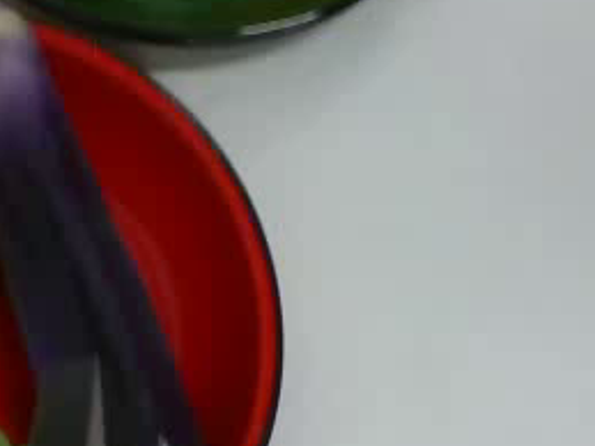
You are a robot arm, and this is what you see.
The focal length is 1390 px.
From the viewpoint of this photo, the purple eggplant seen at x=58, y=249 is 0.46 meters away.
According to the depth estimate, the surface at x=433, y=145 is 0.54 meters from the camera.
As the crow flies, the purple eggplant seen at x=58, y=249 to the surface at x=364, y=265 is 0.12 meters.
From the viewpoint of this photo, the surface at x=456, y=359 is 0.51 meters away.
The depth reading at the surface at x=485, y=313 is 0.52 meters.
